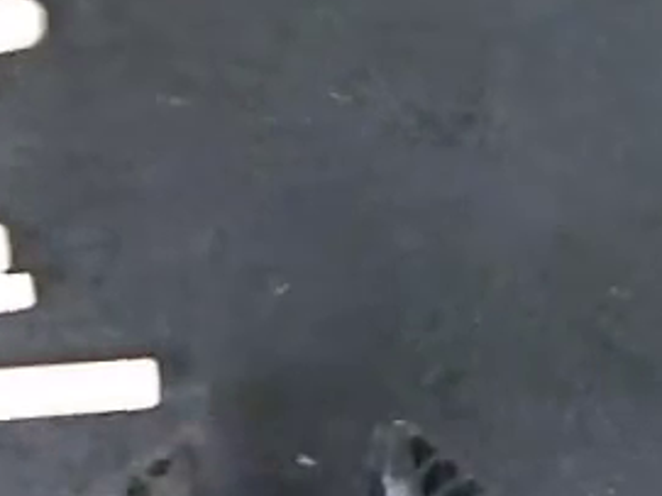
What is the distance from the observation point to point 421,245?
133mm

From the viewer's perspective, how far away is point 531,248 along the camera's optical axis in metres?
0.135

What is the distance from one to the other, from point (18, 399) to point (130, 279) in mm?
19

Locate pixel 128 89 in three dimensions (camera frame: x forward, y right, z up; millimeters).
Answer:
(130, -24, 18)

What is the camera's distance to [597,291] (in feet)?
0.445

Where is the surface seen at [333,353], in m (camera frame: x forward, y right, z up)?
(0.133, 0.000, -0.013)

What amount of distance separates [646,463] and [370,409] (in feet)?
0.115

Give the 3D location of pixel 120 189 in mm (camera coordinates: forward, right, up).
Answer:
(130, -25, 7)

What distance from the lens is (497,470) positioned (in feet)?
0.443

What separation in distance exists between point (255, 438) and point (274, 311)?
0.016 metres

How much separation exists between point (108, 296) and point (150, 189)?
1.4 centimetres

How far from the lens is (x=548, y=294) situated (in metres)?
0.135

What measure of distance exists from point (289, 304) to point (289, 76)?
0.027 metres

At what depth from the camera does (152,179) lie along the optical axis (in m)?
0.130

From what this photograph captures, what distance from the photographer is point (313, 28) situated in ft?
0.432

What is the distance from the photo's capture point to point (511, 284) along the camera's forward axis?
135mm

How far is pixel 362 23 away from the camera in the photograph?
0.433 feet
